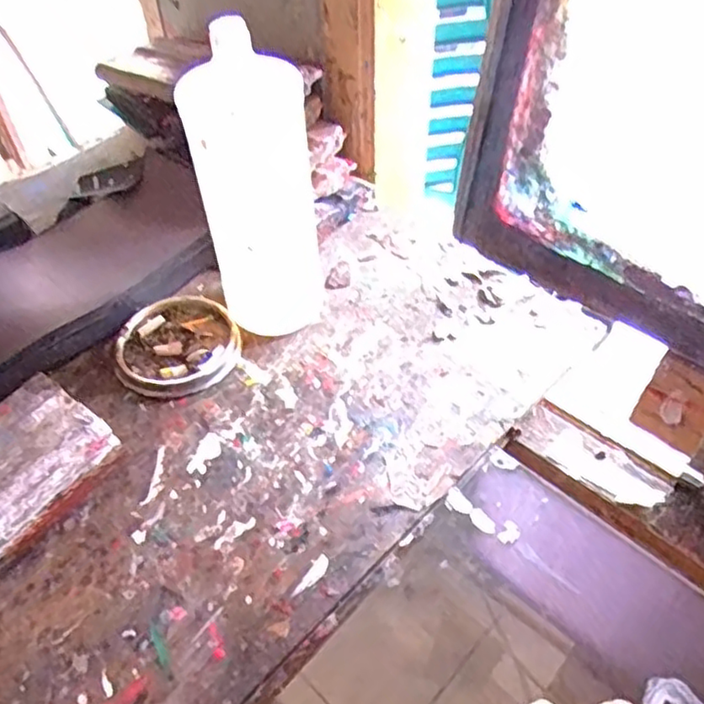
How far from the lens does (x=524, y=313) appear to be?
1.830ft

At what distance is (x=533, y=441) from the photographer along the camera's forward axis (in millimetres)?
485

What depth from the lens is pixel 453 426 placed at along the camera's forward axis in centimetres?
49.0

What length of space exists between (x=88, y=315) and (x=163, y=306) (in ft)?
0.198

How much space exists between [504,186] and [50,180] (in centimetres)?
49.0

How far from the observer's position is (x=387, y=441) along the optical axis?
482 millimetres

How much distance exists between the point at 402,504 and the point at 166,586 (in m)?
0.162

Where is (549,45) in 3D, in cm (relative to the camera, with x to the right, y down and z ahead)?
(11.1, -17.2, 37.1)

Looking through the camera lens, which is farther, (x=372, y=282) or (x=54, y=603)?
(x=372, y=282)

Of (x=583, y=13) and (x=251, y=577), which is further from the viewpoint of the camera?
(x=251, y=577)

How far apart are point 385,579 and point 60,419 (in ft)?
0.843

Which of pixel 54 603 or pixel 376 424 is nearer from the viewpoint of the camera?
pixel 54 603

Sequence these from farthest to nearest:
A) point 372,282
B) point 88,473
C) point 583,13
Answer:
1. point 372,282
2. point 88,473
3. point 583,13

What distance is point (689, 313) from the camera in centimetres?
38.7

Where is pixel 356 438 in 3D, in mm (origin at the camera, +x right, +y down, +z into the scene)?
(3, 64, 485)

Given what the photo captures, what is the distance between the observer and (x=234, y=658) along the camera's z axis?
1.264ft

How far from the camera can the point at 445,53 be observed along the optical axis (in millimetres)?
682

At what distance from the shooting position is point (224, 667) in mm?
383

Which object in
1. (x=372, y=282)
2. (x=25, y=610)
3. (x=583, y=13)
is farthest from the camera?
(x=372, y=282)

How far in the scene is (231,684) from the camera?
0.377m

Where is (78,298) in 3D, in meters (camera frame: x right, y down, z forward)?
(-0.227, -0.044, 0.544)

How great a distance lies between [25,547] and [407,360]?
0.303 m

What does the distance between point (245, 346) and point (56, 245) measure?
0.183 meters
